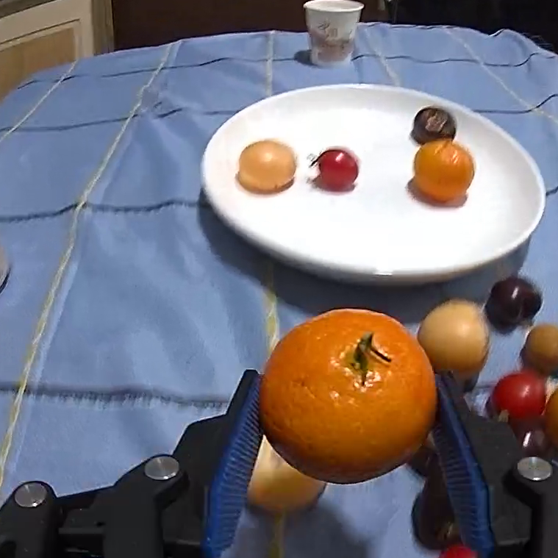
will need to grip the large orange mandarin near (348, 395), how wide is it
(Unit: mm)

44 mm

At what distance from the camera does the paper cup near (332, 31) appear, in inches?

20.1 in

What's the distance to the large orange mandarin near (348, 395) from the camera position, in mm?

96 mm

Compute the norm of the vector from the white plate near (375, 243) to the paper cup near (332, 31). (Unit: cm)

35.3 cm

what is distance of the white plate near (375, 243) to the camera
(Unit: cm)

30.2 cm

